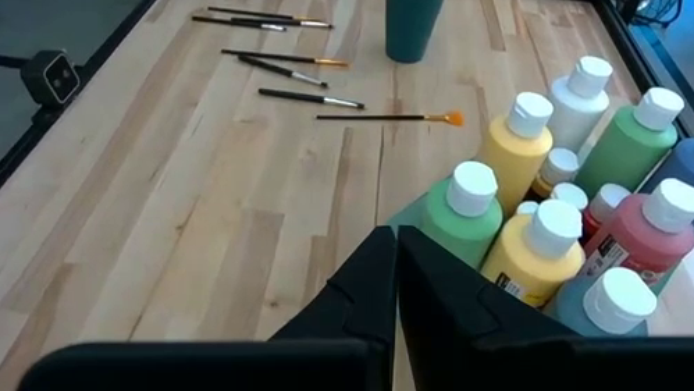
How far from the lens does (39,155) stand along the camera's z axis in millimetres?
469

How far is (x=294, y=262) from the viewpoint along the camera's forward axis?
41.1 cm

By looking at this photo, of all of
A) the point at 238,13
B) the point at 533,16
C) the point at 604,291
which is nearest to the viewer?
the point at 604,291

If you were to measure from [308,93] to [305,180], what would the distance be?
0.141 meters

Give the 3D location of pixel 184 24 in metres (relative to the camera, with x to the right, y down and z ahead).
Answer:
(-0.233, -0.246, 0.642)

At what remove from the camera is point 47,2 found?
2172 mm

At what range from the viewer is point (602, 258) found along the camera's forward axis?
0.979 ft

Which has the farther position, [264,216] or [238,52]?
[238,52]

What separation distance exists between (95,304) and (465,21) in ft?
2.053

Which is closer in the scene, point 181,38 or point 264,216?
point 264,216

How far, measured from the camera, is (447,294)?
0.238 ft

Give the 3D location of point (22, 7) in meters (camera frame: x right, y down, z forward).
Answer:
(-1.533, -0.889, 2.125)

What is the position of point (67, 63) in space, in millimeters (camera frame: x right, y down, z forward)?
(-313, -148, 506)

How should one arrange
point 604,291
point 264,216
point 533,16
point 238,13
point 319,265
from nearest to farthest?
point 604,291 → point 319,265 → point 264,216 → point 238,13 → point 533,16

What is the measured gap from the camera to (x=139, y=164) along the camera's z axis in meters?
0.470

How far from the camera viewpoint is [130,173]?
46.3 centimetres

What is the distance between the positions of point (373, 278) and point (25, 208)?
1.522 ft

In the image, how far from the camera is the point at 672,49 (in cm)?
233.5

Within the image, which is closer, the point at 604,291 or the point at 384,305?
the point at 384,305

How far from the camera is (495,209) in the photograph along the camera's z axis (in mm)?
278

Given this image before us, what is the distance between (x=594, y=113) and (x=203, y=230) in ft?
1.170

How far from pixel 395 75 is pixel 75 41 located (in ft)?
6.382

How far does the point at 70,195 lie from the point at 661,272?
49.2cm
